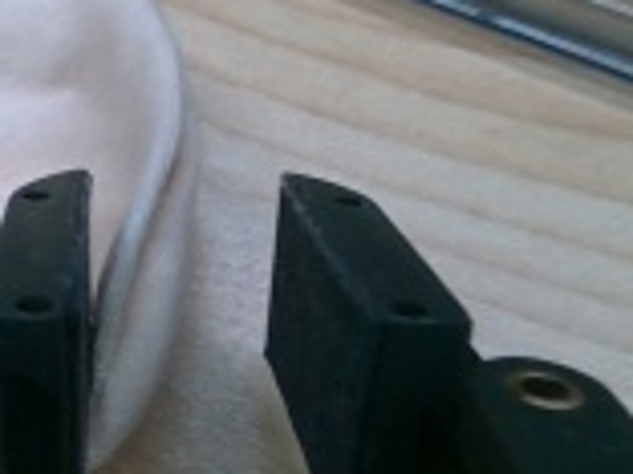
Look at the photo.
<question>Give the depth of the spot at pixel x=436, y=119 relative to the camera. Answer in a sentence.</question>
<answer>The camera is 142 millimeters from the spot at pixel x=436, y=119.</answer>
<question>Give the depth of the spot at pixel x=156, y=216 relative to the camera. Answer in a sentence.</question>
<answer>The camera is 115 millimeters from the spot at pixel x=156, y=216.</answer>
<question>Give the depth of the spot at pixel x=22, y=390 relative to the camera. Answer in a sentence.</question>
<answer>The camera is 68 millimeters from the spot at pixel x=22, y=390.</answer>
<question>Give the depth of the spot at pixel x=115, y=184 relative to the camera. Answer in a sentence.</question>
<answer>The camera is 118 millimeters from the spot at pixel x=115, y=184.</answer>
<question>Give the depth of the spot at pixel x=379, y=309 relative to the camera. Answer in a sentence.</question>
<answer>The camera is 77 millimeters from the spot at pixel x=379, y=309.</answer>
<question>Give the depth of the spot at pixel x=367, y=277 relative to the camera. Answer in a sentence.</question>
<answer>The camera is 82 millimeters from the spot at pixel x=367, y=277.</answer>
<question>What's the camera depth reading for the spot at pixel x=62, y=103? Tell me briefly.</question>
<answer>125 millimeters or so.</answer>
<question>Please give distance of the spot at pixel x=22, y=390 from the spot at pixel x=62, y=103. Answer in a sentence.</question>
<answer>My estimate is 67 millimeters.</answer>
